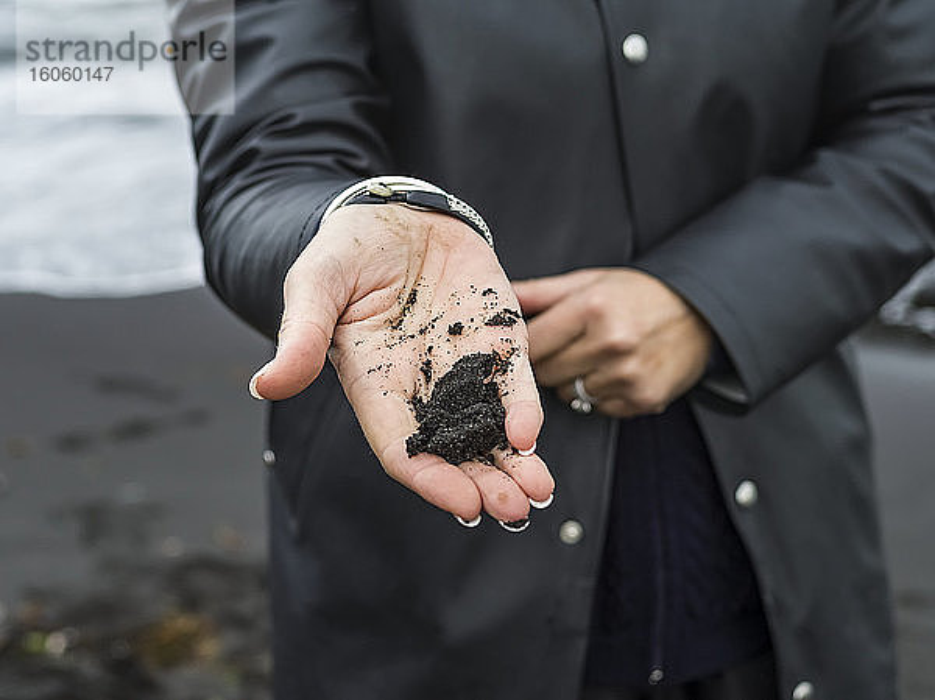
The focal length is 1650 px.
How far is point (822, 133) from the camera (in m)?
0.831
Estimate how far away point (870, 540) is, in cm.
83.3
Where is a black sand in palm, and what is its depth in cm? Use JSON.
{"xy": [463, 412], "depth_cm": 63.5}
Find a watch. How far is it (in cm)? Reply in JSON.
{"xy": [410, 200], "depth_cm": 65.5}
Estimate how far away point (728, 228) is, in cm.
76.1
